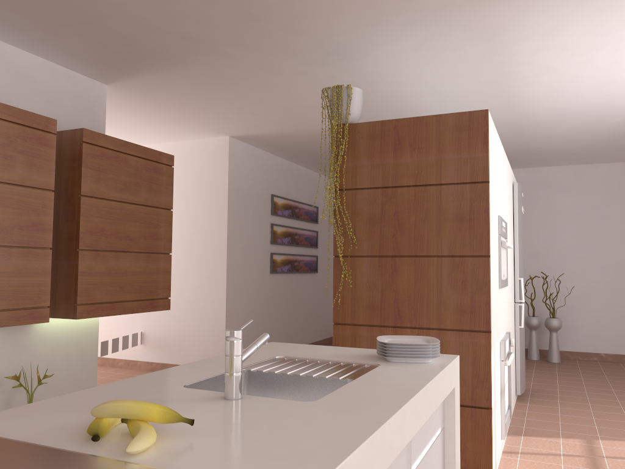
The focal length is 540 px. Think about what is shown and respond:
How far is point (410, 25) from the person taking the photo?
305 cm

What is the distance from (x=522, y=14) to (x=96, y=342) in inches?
138

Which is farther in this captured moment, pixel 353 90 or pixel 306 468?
pixel 353 90

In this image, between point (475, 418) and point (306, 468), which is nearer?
point (306, 468)

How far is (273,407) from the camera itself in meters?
1.28

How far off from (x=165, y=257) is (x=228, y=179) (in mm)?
1698

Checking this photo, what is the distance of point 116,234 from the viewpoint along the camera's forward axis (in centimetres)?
366

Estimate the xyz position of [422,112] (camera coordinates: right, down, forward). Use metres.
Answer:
(0.97, -1.07, 4.74)

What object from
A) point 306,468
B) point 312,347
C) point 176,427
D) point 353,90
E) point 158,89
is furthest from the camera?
point 158,89

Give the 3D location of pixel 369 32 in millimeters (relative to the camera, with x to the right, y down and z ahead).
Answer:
(332, -1173, 3147)

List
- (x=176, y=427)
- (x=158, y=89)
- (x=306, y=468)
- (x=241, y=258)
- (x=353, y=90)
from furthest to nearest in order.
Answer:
(x=241, y=258) → (x=158, y=89) → (x=353, y=90) → (x=176, y=427) → (x=306, y=468)

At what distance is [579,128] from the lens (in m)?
5.23

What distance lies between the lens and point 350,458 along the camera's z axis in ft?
3.12

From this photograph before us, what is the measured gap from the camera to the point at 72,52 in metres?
3.48

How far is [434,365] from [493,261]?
4.51ft

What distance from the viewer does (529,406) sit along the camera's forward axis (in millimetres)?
4494

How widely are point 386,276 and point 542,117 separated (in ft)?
8.95

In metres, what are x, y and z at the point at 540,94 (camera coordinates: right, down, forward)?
(1.78, -1.09, 4.22)

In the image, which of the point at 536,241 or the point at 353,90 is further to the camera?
the point at 536,241

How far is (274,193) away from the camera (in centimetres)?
656

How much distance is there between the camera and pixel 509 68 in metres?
3.68

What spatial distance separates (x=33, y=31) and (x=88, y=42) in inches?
11.8

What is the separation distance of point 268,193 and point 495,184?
3.55 meters
